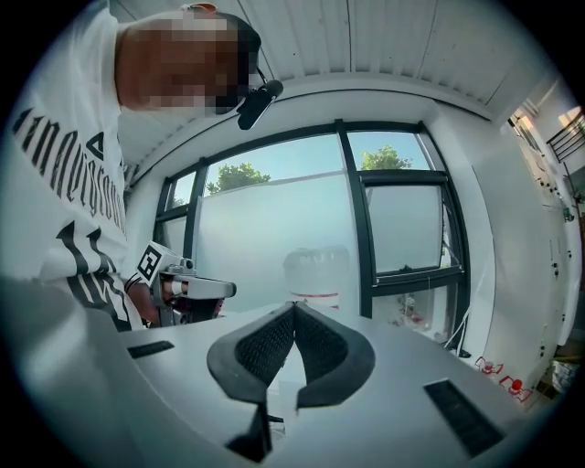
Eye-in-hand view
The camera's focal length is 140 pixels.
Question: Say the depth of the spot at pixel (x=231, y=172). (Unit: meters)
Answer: Its depth is about 1.423 m.

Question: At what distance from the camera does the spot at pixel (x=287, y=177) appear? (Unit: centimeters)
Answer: It's roughly 122.4 cm from the lens.

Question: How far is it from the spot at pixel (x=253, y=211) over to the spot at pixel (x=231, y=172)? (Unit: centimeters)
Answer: roughly 63.1 cm

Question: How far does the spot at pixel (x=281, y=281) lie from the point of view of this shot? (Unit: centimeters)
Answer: It's 108.2 cm away.

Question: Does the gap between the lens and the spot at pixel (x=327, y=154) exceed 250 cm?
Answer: Nope

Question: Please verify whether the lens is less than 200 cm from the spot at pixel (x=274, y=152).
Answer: Yep

